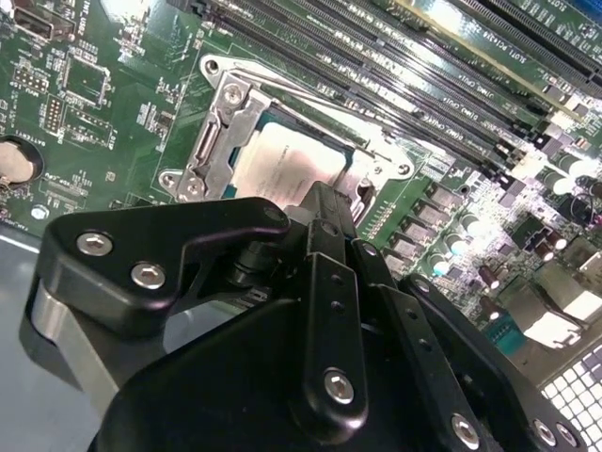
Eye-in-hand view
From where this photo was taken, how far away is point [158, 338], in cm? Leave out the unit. 7.3
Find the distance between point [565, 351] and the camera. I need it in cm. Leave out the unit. 18.7
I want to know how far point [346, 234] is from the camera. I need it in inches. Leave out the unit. 5.3
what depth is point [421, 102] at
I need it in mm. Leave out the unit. 157
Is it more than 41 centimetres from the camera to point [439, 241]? Nope
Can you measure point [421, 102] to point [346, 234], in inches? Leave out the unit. 2.7
